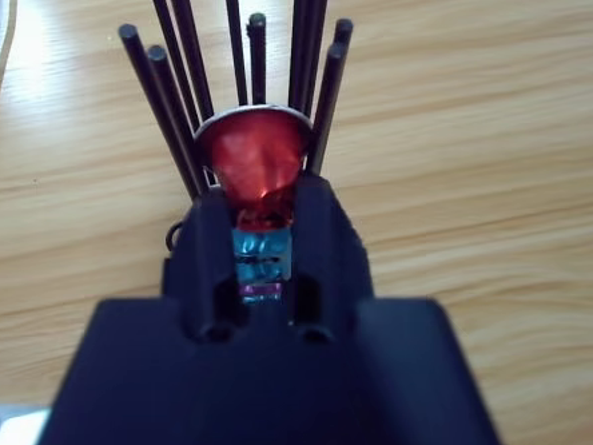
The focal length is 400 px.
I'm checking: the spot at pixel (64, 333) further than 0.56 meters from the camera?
no
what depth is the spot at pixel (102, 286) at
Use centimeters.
~25.4 centimeters
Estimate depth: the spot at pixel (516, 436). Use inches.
~9.4 inches
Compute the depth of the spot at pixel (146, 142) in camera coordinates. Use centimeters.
~29.5 centimeters
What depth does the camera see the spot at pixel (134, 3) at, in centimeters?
~34.6 centimeters
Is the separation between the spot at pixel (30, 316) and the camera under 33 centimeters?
yes
